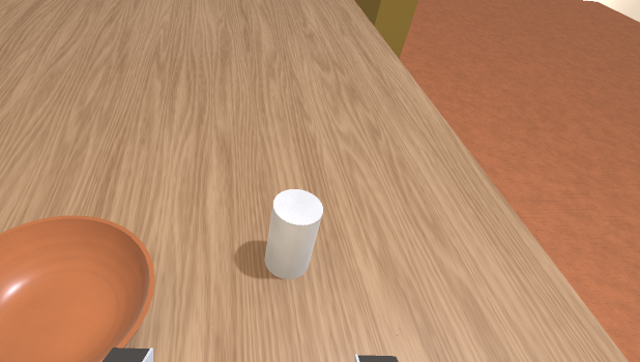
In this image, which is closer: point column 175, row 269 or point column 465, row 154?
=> Point column 175, row 269
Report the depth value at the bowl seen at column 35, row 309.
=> 23.5 cm
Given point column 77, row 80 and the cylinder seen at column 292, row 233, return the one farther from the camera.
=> Point column 77, row 80
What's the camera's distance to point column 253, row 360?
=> 24.6 cm
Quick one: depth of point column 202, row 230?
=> 31.3 cm
